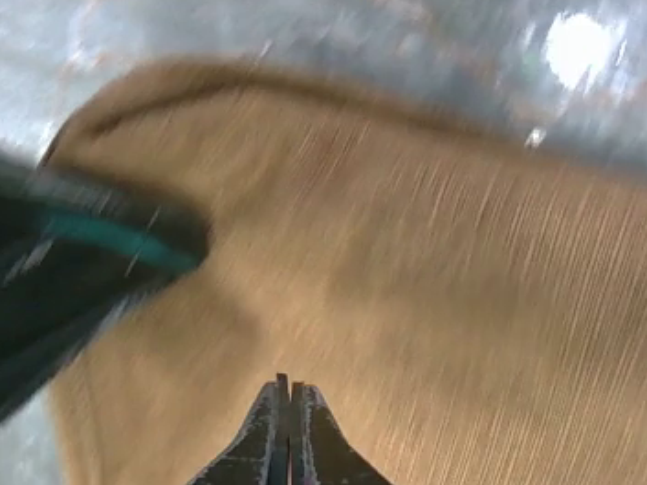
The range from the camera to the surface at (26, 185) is thirteen centimetres.
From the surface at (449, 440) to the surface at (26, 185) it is eleven centimetres.
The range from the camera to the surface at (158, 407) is twenty centimetres.
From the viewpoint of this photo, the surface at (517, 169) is fifteen centimetres away.
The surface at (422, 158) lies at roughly sixteen centimetres from the camera.
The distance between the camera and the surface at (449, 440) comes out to sixteen centimetres.
